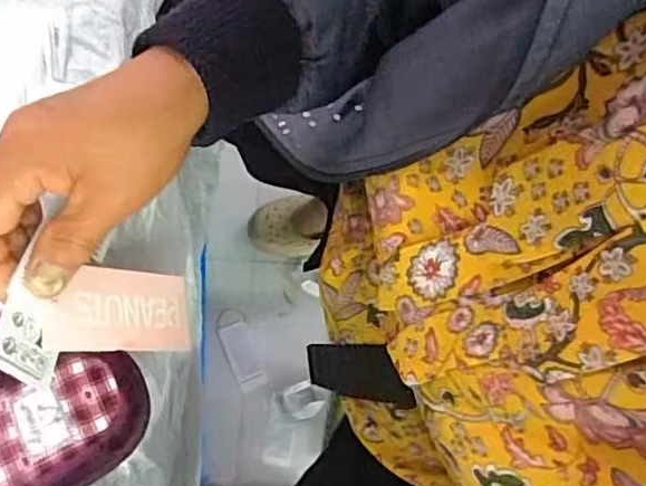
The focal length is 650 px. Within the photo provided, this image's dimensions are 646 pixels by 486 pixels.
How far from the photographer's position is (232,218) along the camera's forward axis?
3.089 ft

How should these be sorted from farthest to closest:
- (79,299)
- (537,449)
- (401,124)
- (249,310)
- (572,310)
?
(249,310), (79,299), (401,124), (537,449), (572,310)

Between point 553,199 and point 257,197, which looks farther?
point 257,197

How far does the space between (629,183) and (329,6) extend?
0.583ft

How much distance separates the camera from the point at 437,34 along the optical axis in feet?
0.863

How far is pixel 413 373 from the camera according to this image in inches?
11.56

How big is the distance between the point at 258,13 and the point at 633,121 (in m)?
0.193

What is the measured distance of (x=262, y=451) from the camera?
84.9 centimetres

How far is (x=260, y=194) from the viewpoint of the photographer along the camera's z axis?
952 mm

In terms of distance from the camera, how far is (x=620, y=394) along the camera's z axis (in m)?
0.196

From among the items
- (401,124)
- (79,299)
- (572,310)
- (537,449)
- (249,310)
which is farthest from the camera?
(249,310)

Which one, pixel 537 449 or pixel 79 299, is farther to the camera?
pixel 79 299

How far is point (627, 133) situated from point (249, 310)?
76.8 cm

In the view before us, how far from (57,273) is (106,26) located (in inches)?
9.04

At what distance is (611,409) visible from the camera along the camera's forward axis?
0.201 metres

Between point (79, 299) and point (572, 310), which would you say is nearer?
point (572, 310)

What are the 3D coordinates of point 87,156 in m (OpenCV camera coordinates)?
(-0.104, -0.038, 0.281)

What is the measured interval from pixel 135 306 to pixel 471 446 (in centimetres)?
19.0

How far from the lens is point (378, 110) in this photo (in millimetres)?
308

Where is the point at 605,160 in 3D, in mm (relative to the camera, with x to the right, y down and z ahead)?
(84, -25, 196)

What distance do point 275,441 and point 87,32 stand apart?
0.585m

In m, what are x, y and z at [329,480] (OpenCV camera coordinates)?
(0.005, 0.194, 0.530)

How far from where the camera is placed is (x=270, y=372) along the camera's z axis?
893mm
